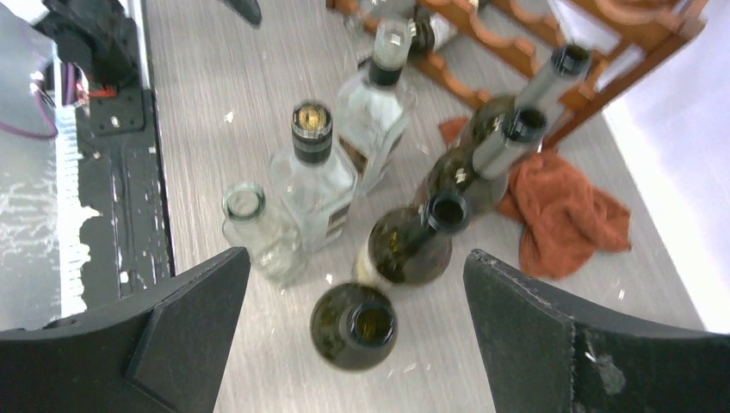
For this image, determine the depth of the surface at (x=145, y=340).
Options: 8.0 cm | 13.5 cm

8.0 cm

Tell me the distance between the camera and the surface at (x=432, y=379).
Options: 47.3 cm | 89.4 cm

47.3 cm

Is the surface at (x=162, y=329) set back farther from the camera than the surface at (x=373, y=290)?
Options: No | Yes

No

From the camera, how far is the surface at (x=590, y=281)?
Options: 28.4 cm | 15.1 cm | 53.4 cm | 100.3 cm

53.4 cm

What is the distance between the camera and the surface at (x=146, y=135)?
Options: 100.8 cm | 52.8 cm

52.8 cm

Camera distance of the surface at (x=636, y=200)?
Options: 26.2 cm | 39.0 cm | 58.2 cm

58.2 cm

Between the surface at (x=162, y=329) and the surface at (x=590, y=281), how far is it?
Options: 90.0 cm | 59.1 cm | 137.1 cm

59.1 cm

